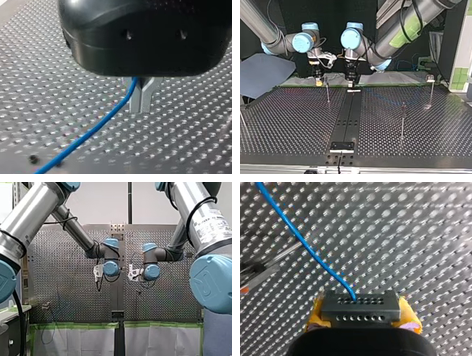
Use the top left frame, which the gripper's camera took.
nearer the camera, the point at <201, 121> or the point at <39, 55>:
the point at <201, 121>
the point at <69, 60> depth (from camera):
48.9 cm
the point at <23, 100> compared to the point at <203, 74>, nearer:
the point at <23, 100>
